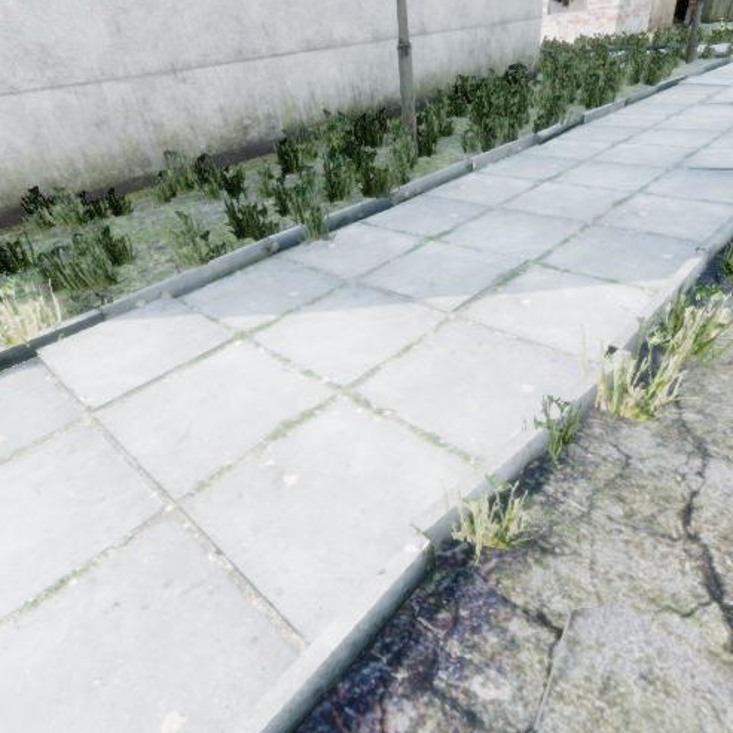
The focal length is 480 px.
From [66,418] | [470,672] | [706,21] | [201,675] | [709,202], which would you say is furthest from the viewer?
[706,21]

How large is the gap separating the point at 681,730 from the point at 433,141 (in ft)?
24.8

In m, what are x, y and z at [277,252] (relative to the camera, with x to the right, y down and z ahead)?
(-0.79, -1.02, 4.46)

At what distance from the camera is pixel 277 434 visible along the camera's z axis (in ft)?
7.87

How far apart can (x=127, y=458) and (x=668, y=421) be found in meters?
2.60

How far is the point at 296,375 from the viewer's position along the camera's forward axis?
9.22 feet

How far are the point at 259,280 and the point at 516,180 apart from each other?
332 centimetres

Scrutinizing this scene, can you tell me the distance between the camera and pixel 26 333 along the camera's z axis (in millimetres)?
3286

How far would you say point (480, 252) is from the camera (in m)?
3.90

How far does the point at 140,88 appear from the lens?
671cm

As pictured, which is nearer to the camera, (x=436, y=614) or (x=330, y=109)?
(x=436, y=614)

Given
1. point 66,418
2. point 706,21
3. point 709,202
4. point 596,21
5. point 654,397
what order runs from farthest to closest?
point 706,21
point 596,21
point 709,202
point 66,418
point 654,397

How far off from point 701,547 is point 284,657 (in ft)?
4.88

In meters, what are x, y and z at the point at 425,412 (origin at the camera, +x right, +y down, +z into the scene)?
(0.31, 0.24, 2.39)

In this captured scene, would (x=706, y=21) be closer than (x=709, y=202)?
No

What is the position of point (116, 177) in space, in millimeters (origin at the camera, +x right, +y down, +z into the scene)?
(-3321, -2504, 6842)

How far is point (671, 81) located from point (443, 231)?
28.0ft

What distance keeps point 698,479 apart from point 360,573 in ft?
4.62

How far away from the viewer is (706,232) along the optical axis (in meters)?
3.74

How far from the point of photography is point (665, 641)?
4.29 feet

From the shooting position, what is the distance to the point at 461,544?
1.73 metres

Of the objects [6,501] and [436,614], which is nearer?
[436,614]

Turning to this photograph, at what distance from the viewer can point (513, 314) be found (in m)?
3.07
